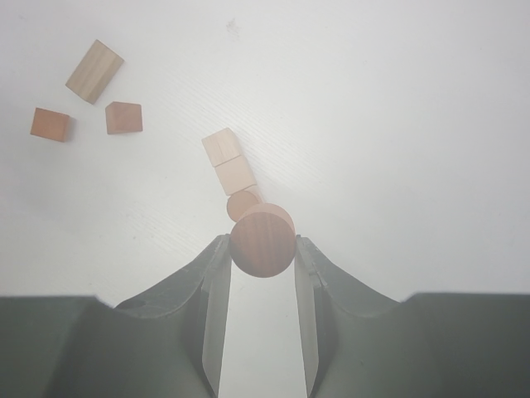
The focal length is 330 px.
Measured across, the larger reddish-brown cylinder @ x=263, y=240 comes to 0.028 m.
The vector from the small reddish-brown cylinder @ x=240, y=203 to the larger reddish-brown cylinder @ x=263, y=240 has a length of 0.142 m.
